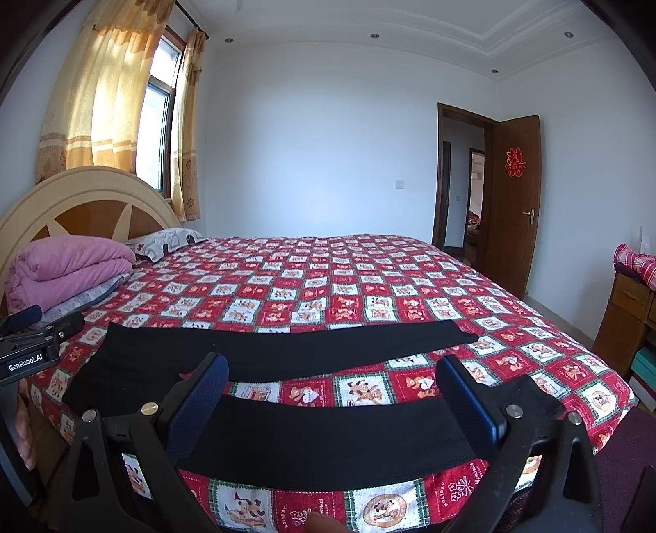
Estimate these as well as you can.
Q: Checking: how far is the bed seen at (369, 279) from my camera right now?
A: 0.87 meters
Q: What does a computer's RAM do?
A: Temporarily holds data in use
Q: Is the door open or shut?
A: The door is open.
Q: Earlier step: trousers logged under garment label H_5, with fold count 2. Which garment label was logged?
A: The garment label logged was H_5.
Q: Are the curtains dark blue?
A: No, they're yellow and tan.
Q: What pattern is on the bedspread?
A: It has a red and white patchwork of squares with festive pictures.
